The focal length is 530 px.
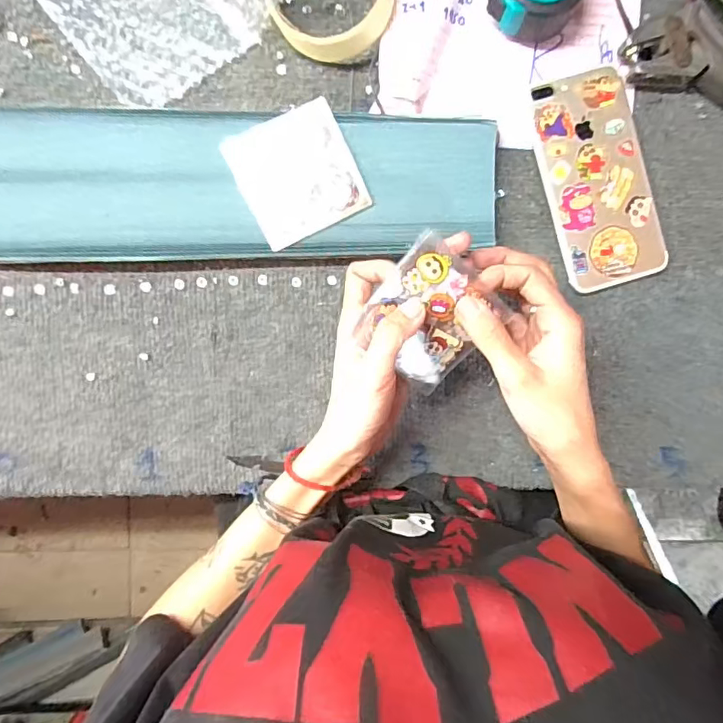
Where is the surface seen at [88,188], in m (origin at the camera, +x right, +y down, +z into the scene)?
(-0.183, -0.117, 0.373)

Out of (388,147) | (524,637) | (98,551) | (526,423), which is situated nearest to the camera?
(524,637)

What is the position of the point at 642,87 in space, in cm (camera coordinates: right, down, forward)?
(20.8, -20.2, 37.8)

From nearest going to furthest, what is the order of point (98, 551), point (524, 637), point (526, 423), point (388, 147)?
point (524, 637)
point (526, 423)
point (388, 147)
point (98, 551)

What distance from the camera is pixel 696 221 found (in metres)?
0.387

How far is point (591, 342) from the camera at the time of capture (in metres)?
0.393

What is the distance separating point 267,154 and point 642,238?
275 millimetres

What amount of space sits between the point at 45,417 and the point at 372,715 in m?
0.329

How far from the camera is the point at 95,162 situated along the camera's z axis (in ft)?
1.232

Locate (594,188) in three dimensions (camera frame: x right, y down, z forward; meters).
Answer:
(0.172, -0.127, 0.378)

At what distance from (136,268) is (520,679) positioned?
351mm

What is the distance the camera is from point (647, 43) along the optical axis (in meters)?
0.362

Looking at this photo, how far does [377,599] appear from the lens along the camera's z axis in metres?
0.213

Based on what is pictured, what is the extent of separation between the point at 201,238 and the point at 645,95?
0.341 metres

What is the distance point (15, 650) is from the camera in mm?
1124

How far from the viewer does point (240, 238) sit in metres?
0.373

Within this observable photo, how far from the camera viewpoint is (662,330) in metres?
0.388

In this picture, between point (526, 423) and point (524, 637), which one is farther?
point (526, 423)

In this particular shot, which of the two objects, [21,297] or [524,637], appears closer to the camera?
[524,637]

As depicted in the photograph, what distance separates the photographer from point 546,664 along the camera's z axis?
192mm

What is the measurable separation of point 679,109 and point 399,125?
0.700 feet

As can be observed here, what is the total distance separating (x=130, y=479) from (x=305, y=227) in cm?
22.4

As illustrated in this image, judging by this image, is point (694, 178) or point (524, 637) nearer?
point (524, 637)
